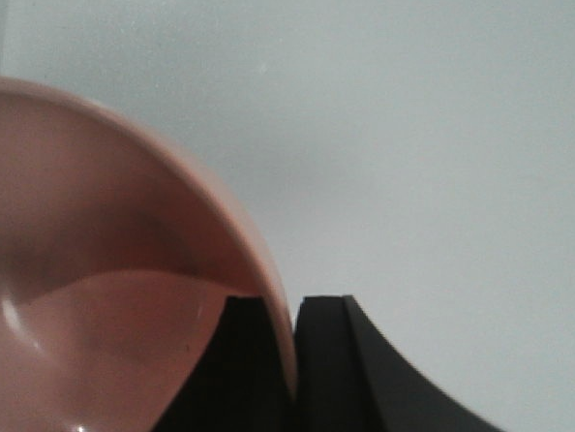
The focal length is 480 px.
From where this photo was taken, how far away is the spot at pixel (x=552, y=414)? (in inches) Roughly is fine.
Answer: 11 in
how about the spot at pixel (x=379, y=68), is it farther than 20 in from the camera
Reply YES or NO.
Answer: NO
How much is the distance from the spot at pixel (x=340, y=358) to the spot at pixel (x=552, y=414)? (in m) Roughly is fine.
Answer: 0.25 m
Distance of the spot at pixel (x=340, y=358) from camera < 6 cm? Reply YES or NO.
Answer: NO
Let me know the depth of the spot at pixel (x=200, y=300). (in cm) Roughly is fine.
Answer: 16 cm
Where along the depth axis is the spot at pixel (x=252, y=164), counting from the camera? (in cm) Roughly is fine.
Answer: 28 cm
